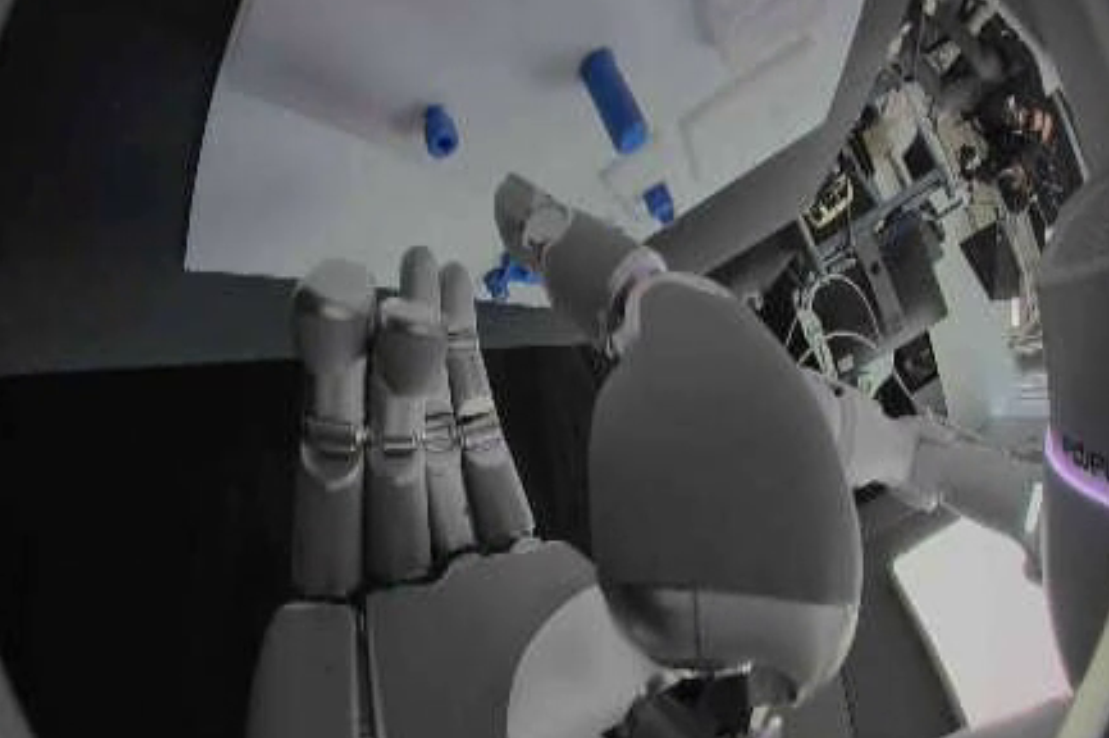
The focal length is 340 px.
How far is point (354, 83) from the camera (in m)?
0.10
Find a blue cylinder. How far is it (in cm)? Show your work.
Pixel: (615, 106)
Edge pixels: (591, 54), (637, 149)
Apparent size = √((637 − 591)² + (149 − 54)²) = 106 px
True size ≈ 4.1 cm
Distance from the camera = focal length × true size ÷ apparent size = 340 × 4.1 ÷ 106 = 13.2 cm
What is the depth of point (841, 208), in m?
1.41
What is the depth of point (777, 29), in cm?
14.6
